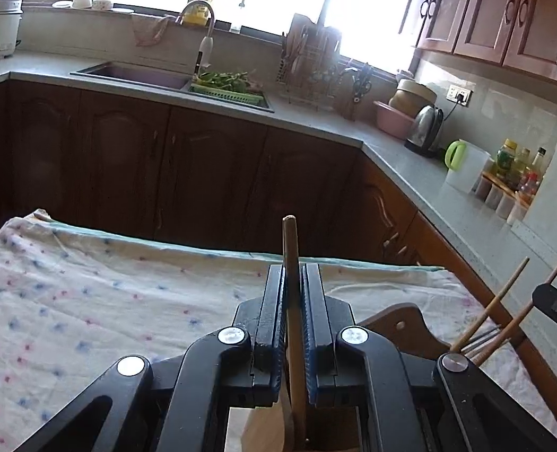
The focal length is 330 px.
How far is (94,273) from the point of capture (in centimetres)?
36.2

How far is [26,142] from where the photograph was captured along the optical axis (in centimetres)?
97.7

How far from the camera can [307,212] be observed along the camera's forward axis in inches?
51.61

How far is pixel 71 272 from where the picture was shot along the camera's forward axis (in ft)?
1.138

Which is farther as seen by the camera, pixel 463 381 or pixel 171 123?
pixel 171 123

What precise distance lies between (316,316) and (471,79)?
5.454ft

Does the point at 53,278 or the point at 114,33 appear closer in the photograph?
the point at 53,278

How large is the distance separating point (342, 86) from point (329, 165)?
49.1cm

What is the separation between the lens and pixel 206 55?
1.291 metres

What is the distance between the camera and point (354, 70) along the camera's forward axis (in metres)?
1.363

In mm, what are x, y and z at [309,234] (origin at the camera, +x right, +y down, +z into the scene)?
(127, 36, 1373)

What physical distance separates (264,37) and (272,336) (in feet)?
5.520

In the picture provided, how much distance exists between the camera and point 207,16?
129.6 cm

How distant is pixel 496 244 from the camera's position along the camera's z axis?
671 millimetres

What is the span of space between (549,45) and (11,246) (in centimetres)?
130.2

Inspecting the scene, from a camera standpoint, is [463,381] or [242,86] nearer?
[463,381]

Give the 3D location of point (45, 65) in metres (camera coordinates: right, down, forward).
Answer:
(-0.983, -0.628, 0.980)
